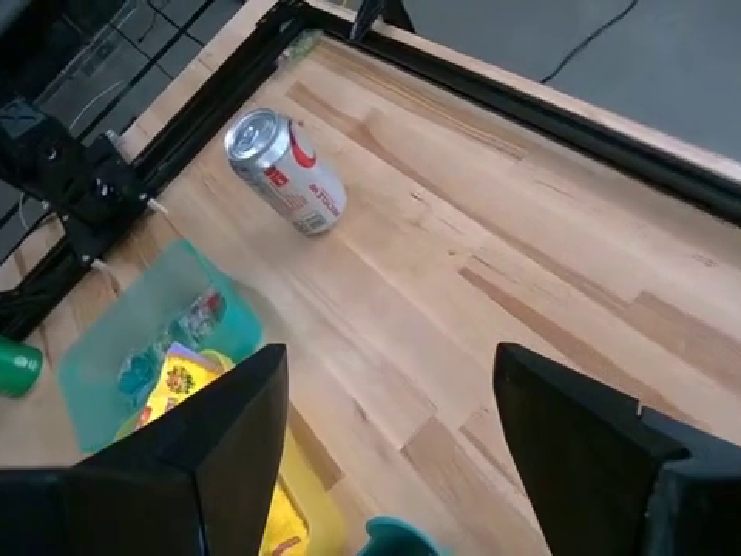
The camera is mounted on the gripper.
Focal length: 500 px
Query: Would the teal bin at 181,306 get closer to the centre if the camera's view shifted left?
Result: Yes.
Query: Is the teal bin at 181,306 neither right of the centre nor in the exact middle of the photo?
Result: Yes.
